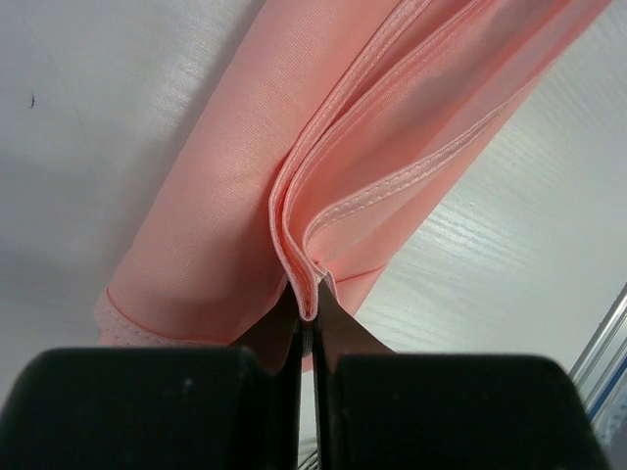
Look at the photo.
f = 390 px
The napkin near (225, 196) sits 5.0 in from the camera.
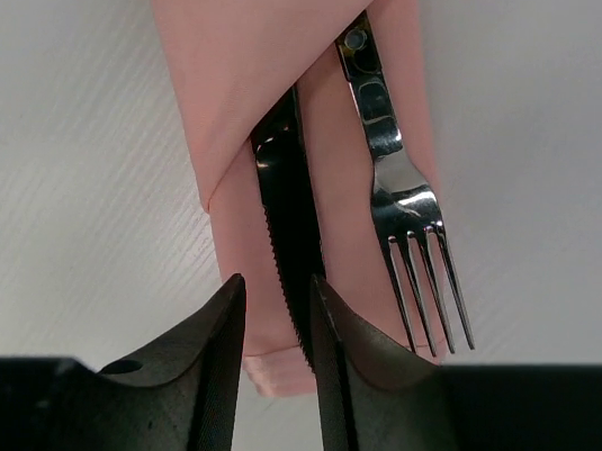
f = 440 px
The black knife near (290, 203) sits 6.3 in from the camera.
